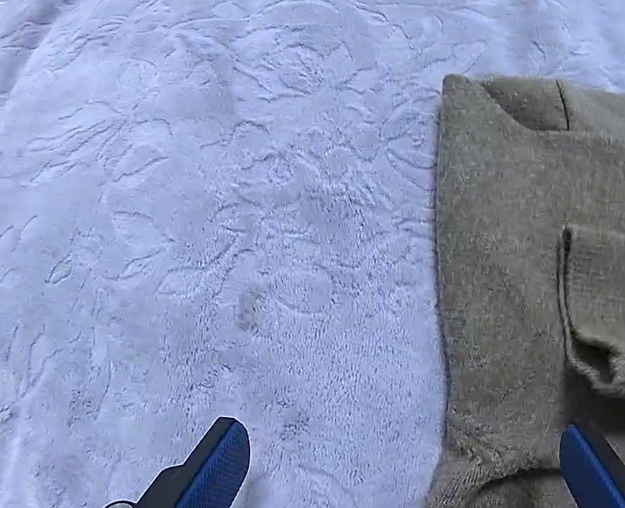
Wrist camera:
**What depth does the camera see point (321, 196) at (cm)? Just the number.**
18.6

**Okay, point (485, 240) versus point (563, 370): which one's closer to the camera?**
point (563, 370)

**Tell me the distance between the camera and point (533, 174). (Unit: cm) Just the number.**
17.3

**So how far away from us is point (433, 410) in this picture (cm)? Just the number.**
14.2

**How far off is point (174, 451) from whoever took this picture (cm)? Just the number.**
14.6

**Tell me the distance from the viewpoint to point (155, 150). (Unit: cm) Just the number.**
20.7

**distance point (155, 150) and point (321, 196)
(Unit: cm) Just the number.**
8.9

**Next, the distance between point (174, 451) and point (533, 174). (Unit: cm) Just the number.**
18.4

